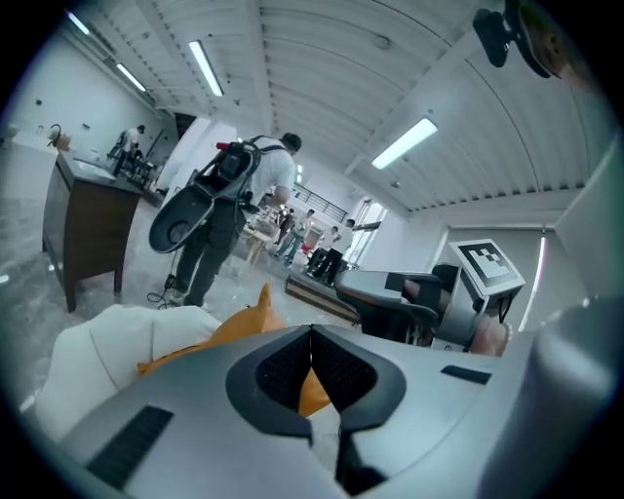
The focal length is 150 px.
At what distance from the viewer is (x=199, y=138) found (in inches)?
98.94

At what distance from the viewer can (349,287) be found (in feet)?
0.504

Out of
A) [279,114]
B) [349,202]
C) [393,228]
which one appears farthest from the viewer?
[349,202]

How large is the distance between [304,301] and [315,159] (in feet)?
9.672

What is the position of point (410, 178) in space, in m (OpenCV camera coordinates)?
(1.833, -1.305, 2.232)

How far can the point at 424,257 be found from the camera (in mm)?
2367

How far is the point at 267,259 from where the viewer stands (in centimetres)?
310.0

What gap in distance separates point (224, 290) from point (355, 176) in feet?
10.556

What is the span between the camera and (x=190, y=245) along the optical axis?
92.1 centimetres

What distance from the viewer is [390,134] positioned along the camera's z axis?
5.325 feet

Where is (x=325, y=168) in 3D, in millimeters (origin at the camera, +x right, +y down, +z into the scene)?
(323, -1794, 2964)

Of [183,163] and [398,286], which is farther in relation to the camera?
[183,163]

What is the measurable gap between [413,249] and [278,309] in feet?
9.316

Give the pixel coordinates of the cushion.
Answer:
(255, 320)

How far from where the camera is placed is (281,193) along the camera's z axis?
93.5cm

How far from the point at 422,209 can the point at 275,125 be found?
12.363ft

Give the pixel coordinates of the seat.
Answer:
[102, 341]

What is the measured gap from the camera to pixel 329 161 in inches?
114.86

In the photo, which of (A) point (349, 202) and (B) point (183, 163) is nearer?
(B) point (183, 163)
